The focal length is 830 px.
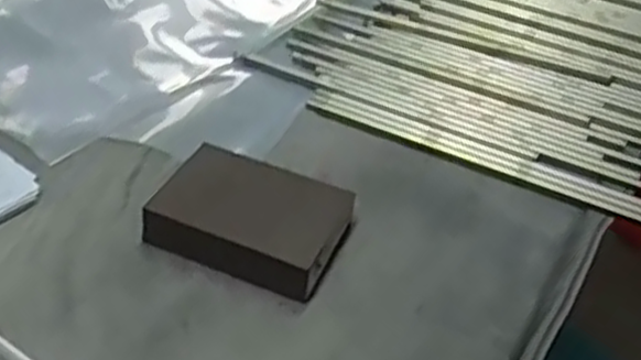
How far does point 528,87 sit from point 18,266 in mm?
375

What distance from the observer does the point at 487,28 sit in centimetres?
65.6

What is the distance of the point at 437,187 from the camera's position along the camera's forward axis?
52.8 centimetres

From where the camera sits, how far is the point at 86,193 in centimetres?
47.7

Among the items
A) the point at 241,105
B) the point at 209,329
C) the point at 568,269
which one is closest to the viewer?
the point at 209,329

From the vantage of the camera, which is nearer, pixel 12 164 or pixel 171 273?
pixel 171 273

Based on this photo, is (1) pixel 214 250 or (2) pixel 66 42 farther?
(2) pixel 66 42

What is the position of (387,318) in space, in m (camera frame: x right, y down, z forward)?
(0.034, 0.071, 0.430)

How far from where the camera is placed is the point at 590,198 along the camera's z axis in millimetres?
525

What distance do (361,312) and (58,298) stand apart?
0.153 metres

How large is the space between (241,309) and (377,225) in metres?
0.107

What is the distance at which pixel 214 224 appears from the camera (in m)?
0.433

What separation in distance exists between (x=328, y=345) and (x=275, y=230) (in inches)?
2.50

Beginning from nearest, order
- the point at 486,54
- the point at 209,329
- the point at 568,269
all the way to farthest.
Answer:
the point at 209,329
the point at 568,269
the point at 486,54

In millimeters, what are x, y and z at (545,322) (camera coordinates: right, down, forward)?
(120, 76, 454)

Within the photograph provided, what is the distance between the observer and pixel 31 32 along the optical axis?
63.2 centimetres

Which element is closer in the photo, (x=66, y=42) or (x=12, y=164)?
(x=12, y=164)

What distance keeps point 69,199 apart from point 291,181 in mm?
128

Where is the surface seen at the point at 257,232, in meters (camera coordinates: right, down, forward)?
(-0.033, 0.027, 0.428)

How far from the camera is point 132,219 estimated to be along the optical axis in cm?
46.3

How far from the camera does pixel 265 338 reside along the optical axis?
0.409 metres

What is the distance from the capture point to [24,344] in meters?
0.380

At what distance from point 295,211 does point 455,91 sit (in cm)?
21.2
